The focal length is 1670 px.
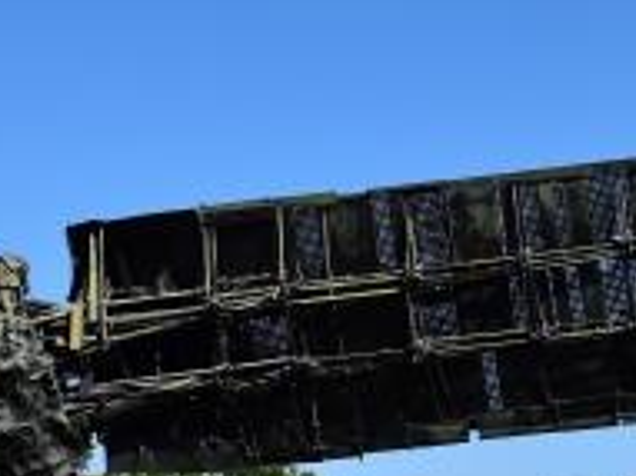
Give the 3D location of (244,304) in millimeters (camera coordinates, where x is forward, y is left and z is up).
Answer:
(19387, 840, -768)

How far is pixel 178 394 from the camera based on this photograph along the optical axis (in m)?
19.8

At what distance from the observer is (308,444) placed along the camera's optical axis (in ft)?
65.5

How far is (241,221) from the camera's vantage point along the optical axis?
19.6m

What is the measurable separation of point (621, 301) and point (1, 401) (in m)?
6.92

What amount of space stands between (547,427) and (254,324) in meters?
3.61

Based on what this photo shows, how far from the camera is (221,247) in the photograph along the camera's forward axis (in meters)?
19.7

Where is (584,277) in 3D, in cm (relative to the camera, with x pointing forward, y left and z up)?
(1881, -301, -45)

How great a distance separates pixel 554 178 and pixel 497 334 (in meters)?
1.88

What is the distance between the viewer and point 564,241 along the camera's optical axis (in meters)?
18.8

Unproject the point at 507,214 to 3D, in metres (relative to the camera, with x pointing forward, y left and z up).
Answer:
(18.92, -2.16, 0.26)

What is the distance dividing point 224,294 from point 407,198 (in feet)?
7.88

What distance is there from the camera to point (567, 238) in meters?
18.8

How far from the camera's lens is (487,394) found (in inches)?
760

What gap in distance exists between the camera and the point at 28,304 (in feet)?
63.0

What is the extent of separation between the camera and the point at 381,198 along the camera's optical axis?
19247mm

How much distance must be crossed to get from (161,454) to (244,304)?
7.90 feet

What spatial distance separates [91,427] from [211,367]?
1576 mm
